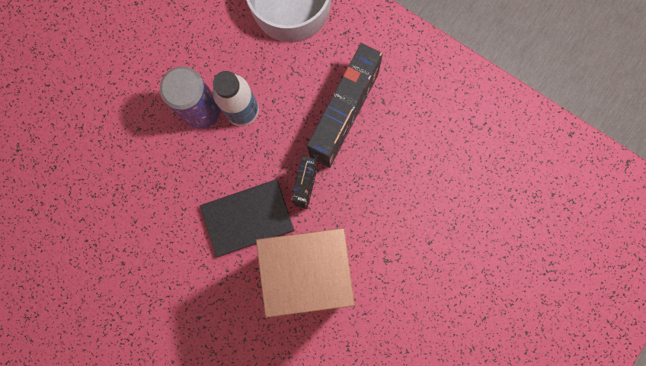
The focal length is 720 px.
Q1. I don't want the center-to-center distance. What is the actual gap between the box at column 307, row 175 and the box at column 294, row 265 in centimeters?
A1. 4.3 centimeters

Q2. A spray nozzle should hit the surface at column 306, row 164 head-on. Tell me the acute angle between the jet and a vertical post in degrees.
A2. 0°

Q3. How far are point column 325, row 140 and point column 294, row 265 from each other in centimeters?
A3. 20.7 centimeters

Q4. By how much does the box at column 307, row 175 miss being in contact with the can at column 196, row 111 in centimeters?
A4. 13.6 centimeters

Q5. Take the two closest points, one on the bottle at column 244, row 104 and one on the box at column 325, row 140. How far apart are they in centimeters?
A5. 9.1 centimeters

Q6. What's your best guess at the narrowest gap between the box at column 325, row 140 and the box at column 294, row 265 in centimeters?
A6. 9.5 centimeters

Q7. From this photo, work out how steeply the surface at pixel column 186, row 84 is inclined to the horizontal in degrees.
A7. 0°

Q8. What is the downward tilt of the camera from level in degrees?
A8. 83°

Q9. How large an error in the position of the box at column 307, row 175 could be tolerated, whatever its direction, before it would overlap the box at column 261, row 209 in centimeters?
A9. 1.2 centimeters

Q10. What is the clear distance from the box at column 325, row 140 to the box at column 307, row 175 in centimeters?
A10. 0.9 centimeters

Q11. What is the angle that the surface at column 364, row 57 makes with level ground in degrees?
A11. 0°

